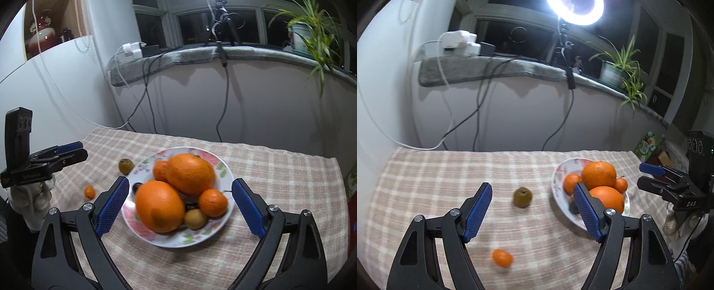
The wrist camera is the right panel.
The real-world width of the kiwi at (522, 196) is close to 3 centimeters.
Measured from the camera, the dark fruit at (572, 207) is 19 centimeters away.
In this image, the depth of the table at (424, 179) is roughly 19 centimeters.
